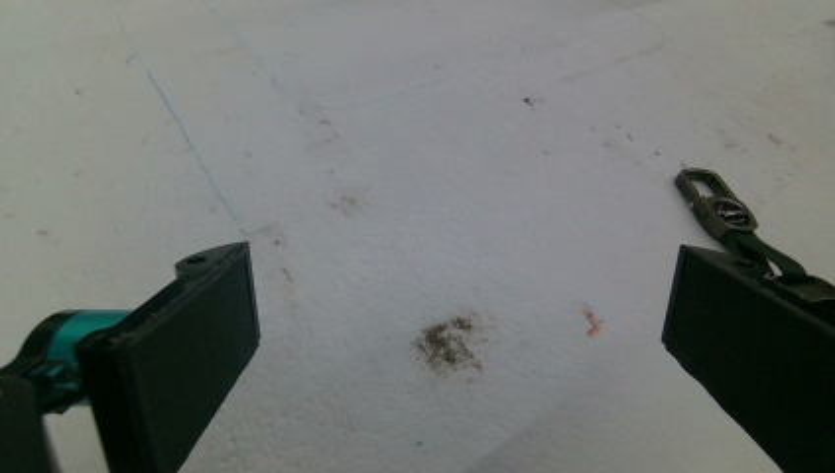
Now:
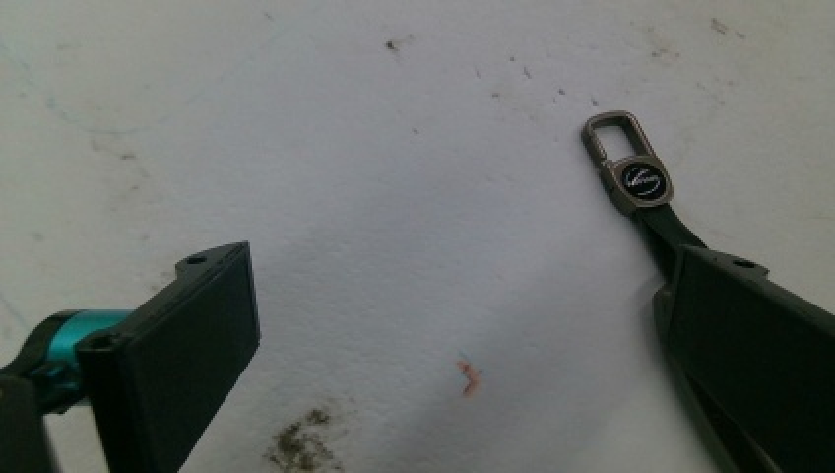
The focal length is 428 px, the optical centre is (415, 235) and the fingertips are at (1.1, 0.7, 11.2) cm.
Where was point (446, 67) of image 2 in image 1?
[568, 121]
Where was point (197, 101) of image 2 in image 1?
[381, 101]
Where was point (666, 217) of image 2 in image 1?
[753, 240]
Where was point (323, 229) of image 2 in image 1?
[473, 198]
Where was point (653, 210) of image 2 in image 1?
[742, 233]
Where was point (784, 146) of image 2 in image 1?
out of view
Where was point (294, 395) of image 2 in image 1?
[442, 303]
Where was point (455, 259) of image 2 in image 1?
[578, 238]
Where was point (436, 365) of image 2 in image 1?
[564, 308]
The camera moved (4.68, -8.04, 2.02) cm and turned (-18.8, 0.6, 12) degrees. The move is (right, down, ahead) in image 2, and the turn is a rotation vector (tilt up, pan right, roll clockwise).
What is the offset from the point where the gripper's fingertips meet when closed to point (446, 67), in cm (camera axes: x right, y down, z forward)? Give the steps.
In image 1: (568, 121)
Lens distortion: small
Without the rotation = (568, 121) rotated by (18.8, -0.6, -12) degrees = (541, -86)
Disparity in y = -86 − 67 = -153 px
Pixels from centre = -86 − 235 = -321 px
Depth = (focal length × move down − pixels from centre × move ahead) / disparity = (428 × (-8.04) − (-321) × 2.02) / (-153) = (-3441.12 − (-648.42)) / (-153) = -2792.7 / (-153) = 18.3 cm
Right of the camera = (x − centre x) × depth / focal length = (446 − 415) × 18.3 / 428 = 1.3 cm
Down from the camera = (y − centre y) × depth / focal length = (67 − 235) × 18.3 / 428 = -7.2 cm
Offset = (right, down, depth) − fingertips = (1.3, -7.2, 18.3) − (1.1, 0.7, 11.2) = (0.2, -7.9, 7.1) cm
Would the fingertips close on that exact spot? no
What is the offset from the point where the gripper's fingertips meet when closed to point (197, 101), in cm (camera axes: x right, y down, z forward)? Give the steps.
In image 1: (381, 101)
Lens distortion: small
Without the rotation = (381, 101) rotated by (18.8, -0.6, -12) degrees = (322, -64)
Disparity in y = -64 − 101 = -165 px
Pixels from centre = -64 − 235 = -299 px
Depth = (focal length × move down − pixels from centre × move ahead) / disparity = (428 × (-8.04) − (-299) × 2.02) / (-165) = (-3441.12 − (-603.98)) / (-165) = -2837.14 / (-165) = 17.2 cm
Right of the camera = (x − centre x) × depth / focal length = (197 − 415) × 17.2 / 428 = -8.8 cm
Down from the camera = (y − centre y) × depth / focal length = (101 − 235) × 17.2 / 428 = -5.4 cm
Offset = (right, down, depth) − fingertips = (-8.8, -5.4, 17.2) − (1.1, 0.7, 11.2) = (-9.9, -6.1, 6.0) cm
Would the fingertips close on that exact spot? no
